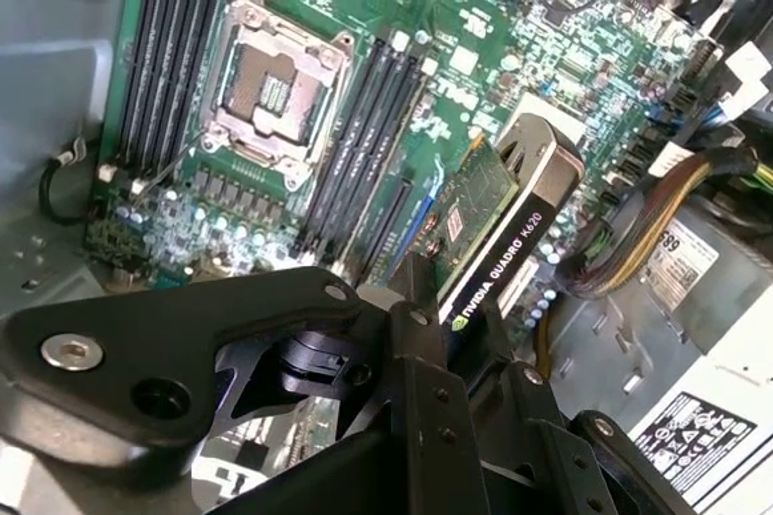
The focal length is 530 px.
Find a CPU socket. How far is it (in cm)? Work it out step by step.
Location: (273, 99)
Edge pixels: (208, 76), (335, 116)
Size in the image = √((335 − 208)² + (116 − 76)²) = 133 px
Physical size ≈ 7.8 cm
Distance = focal length × physical size ÷ size in the image = 530 × 7.8 ÷ 133 = 31.1 cm
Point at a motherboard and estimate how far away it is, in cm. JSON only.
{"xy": [285, 133], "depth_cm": 32.9}
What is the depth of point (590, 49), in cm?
30.9
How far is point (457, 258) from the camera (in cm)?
13.4
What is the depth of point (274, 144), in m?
0.33
